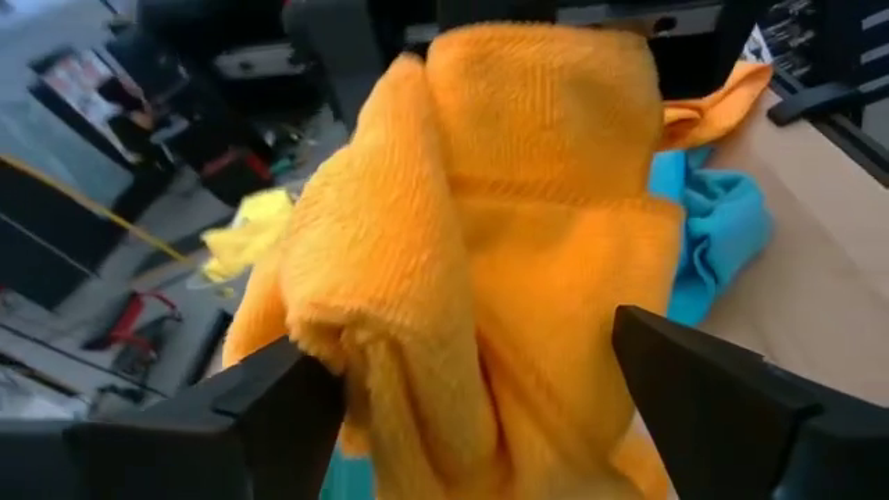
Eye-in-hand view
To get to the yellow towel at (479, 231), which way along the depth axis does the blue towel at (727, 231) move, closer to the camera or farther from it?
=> closer
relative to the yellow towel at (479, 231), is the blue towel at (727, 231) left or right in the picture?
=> right
